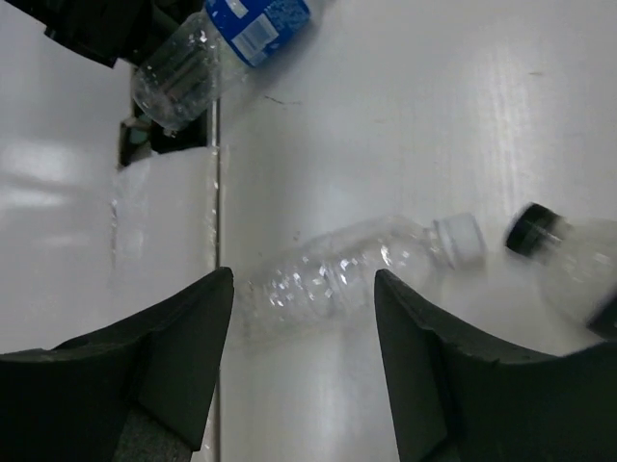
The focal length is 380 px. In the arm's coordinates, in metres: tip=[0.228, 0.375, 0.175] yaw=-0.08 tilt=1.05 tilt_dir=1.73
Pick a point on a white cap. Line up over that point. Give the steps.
White cap: pixel (462, 241)
Where the gripper would land: (386, 277)
Offset right in the image ≈ 0.056 m
Offset up in the image ≈ 0.022 m
Image right, in the arm's axes = (cos(yaw), sin(yaw)) = (cos(-0.08), sin(-0.08)) = (0.997, -0.080)
Image up, in the arm's axes = (-sin(yaw), cos(yaw)) = (0.080, 0.997)
Move = offset right × image right + offset up × image up = 0.056 × (0.997, -0.080) + 0.022 × (0.080, 0.997) = (0.058, 0.017) m
New position = tip + move = (0.228, 0.375) + (0.058, 0.017) = (0.286, 0.392) m
Distance to move = √(0.058² + 0.017²) = 0.060 m
Lined up to begin with (within 0.02 m)? 0.060 ≥ 0.02, so no
